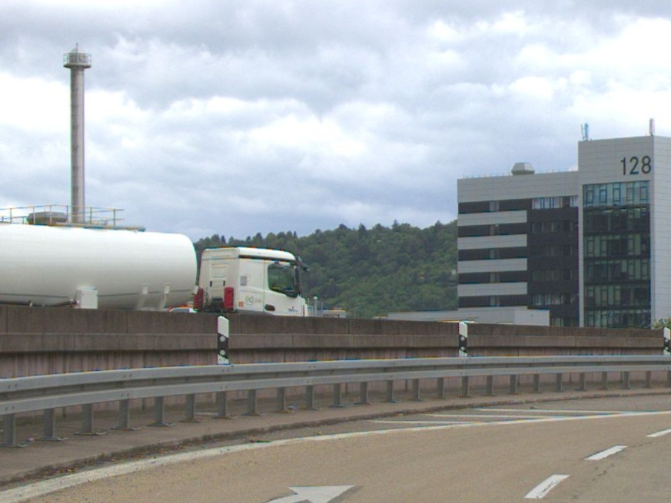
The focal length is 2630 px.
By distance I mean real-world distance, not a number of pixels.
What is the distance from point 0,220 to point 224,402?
33.4 m

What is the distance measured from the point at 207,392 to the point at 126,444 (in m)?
3.76

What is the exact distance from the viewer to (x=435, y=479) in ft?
75.7

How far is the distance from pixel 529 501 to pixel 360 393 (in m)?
16.0

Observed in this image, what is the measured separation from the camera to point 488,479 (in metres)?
23.3

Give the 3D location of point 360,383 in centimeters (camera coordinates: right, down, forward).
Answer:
(35, 184, 3689)

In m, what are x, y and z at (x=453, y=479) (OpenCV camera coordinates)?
(1.03, 2.00, 23.15)

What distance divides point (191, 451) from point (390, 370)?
1201cm

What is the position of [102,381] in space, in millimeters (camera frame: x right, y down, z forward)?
(-2170, 1204, 24714)

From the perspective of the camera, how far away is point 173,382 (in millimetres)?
27528

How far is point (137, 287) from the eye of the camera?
222ft

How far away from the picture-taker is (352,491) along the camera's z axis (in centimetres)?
2106

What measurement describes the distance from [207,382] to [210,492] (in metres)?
8.65

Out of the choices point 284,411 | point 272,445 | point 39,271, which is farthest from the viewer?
point 39,271

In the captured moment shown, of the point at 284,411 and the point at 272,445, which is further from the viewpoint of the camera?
the point at 284,411

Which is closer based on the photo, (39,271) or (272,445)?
(272,445)

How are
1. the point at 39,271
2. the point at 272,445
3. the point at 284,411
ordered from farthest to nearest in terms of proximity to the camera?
1. the point at 39,271
2. the point at 284,411
3. the point at 272,445

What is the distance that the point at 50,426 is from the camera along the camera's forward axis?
2738cm

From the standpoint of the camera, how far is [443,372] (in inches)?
1563

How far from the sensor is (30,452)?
23269 mm

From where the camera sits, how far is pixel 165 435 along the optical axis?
27.0m

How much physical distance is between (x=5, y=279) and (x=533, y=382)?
2338 cm
